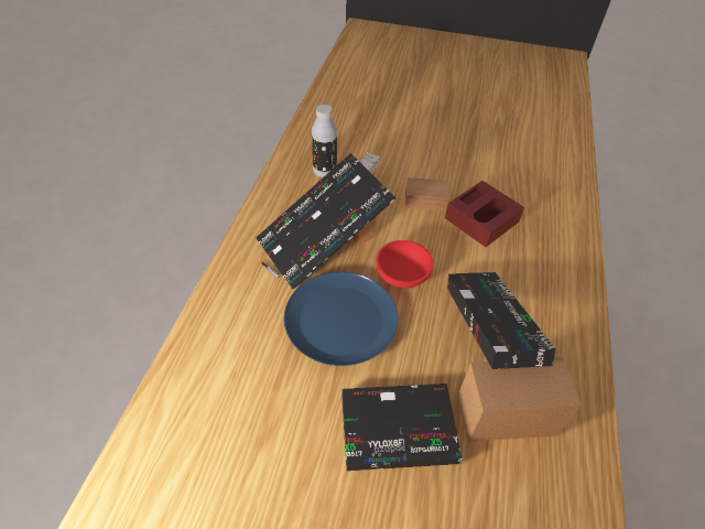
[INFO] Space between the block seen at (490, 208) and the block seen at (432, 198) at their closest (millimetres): 10
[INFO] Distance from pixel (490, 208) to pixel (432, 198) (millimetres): 117
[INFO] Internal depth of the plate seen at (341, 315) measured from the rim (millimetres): 12
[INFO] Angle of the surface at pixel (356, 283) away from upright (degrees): 68
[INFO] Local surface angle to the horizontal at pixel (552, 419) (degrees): 90
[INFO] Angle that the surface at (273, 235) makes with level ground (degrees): 29
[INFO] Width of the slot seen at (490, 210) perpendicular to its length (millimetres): 33
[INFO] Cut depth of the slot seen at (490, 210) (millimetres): 38
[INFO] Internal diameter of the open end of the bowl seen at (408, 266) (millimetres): 91
